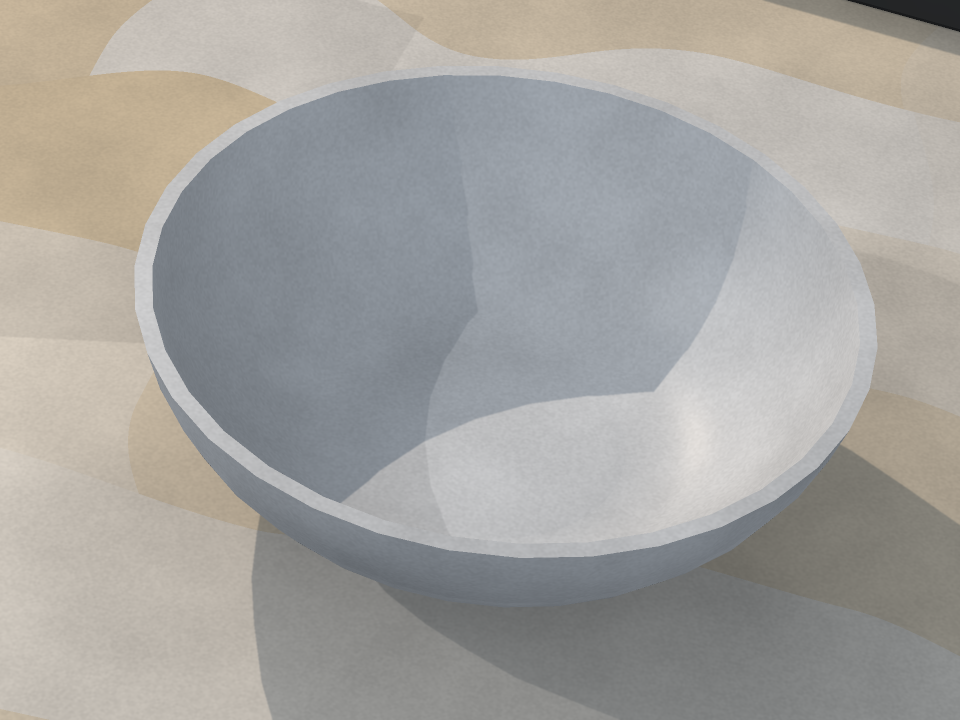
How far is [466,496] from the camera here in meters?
0.446

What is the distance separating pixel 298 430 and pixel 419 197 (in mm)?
56

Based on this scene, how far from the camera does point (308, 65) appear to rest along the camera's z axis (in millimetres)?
544

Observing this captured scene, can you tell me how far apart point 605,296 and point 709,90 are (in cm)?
8.7

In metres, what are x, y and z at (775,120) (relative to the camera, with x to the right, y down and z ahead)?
(0.064, -0.052, 0.544)

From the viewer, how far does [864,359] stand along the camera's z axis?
427 millimetres

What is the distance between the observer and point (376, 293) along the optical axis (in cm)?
47.8

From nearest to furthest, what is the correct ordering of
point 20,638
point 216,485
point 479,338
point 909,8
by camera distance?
1. point 20,638
2. point 216,485
3. point 479,338
4. point 909,8

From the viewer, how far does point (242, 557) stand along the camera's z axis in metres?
0.436

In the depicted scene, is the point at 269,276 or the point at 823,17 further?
the point at 823,17

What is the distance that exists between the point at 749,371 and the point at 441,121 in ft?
0.251

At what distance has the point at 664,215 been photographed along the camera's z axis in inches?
18.85

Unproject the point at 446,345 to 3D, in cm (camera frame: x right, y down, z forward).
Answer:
(-0.6, -0.3, 47.5)

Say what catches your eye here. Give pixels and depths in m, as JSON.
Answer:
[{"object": "bowl", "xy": [503, 331], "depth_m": 0.479}]

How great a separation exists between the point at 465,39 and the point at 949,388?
5.51 inches

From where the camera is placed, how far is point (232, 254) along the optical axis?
1.507ft

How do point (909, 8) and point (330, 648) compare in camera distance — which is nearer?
point (330, 648)

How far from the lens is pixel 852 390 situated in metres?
0.421
